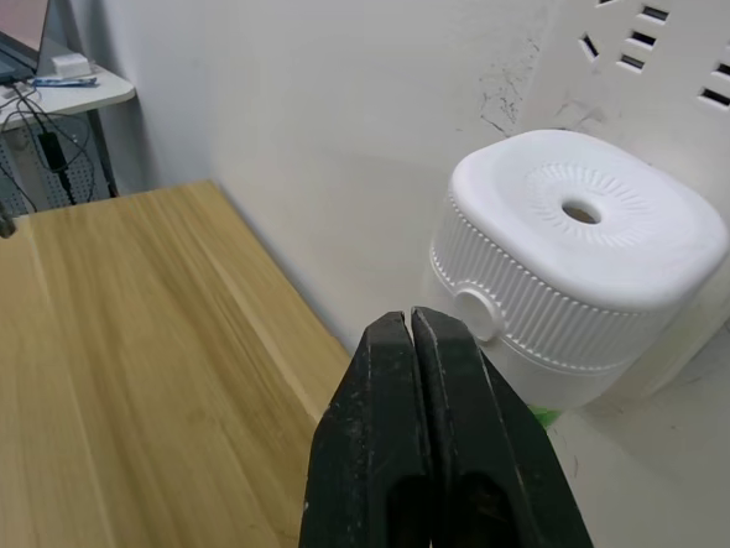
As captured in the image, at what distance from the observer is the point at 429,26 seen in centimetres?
22.5

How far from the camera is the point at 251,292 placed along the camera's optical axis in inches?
17.60

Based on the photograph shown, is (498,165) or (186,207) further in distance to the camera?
(186,207)

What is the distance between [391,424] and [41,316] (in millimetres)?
429

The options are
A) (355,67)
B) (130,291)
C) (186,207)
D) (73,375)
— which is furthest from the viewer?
(186,207)

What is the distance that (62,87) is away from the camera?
0.89m

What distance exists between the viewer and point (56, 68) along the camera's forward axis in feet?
3.00

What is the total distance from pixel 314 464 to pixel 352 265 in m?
0.30

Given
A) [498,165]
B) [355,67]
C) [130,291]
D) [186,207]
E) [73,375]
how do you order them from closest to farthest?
[498,165] → [355,67] → [73,375] → [130,291] → [186,207]

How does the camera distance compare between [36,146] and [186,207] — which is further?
[36,146]

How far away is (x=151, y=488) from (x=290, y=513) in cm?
8.8

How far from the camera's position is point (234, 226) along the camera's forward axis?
20.62 inches

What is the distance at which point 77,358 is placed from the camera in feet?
1.21

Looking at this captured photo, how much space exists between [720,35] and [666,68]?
1.3 cm

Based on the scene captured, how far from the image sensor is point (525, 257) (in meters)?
0.10

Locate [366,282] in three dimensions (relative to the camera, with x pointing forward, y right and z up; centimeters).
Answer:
(35.3, 0.2, -0.7)

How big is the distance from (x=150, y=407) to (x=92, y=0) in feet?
2.58

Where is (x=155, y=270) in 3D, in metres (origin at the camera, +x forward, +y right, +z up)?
(0.455, -0.196, 0.003)

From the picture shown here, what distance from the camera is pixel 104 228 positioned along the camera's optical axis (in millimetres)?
495

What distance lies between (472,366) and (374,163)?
0.24m

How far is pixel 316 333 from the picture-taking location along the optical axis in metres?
0.41

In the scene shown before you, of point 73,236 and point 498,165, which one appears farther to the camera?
point 73,236

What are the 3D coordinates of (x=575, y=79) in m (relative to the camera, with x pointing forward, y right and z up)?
(0.148, 0.065, 0.060)
